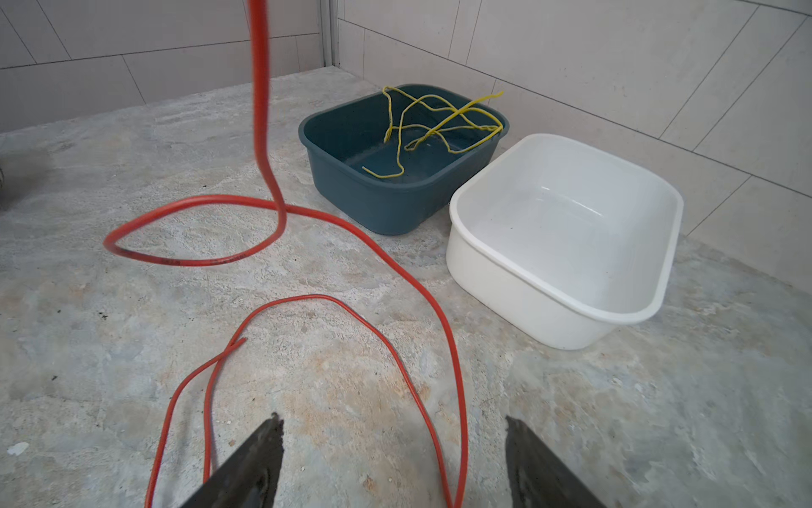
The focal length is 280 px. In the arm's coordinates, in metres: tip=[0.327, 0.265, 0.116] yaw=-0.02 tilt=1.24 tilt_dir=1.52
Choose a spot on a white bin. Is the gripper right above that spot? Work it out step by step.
White bin: pixel (562, 242)
Going straight down, the gripper lands at: (371, 495)
Error right in the picture ≈ 0.206 m
Error up in the picture ≈ 0.214 m
Picture right, in the arm's axes = (cos(yaw), sin(yaw)) = (cos(-0.02), sin(-0.02)) = (1.000, -0.020)
Picture up, in the arm's axes = (-sin(yaw), cos(yaw)) = (0.020, 1.000)
Move = error right × picture right + error up × picture up = 0.206 × (1.000, -0.020) + 0.214 × (0.020, 1.000) = (0.210, 0.210) m
New position = tip + move = (0.327, 0.265) + (0.210, 0.210) = (0.537, 0.475) m
Distance to move = √(0.210² + 0.210²) = 0.297 m
Lined up (within 0.02 m)? 0.297 ≥ 0.02, so no
